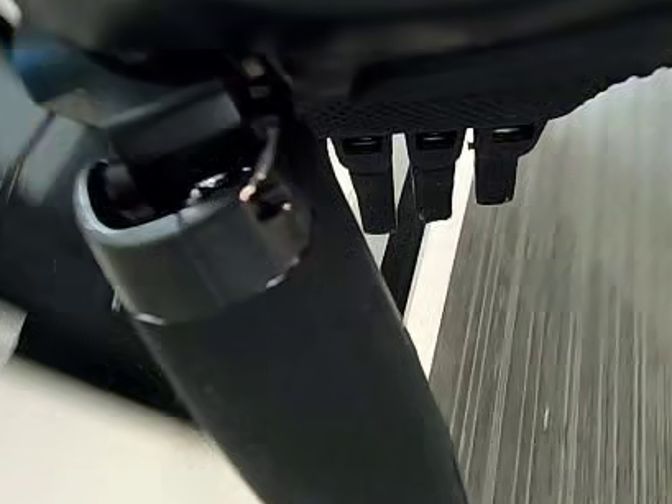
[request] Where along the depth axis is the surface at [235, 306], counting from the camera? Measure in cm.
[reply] Its depth is about 6.4 centimetres.
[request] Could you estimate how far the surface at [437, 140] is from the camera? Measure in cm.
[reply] 11.2 centimetres from the camera.
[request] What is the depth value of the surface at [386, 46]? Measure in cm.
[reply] Maybe 6.0 centimetres.
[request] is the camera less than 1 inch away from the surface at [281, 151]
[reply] No.
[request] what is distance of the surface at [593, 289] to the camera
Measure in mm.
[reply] 610 millimetres from the camera.
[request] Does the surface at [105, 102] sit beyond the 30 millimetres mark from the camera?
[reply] Yes.
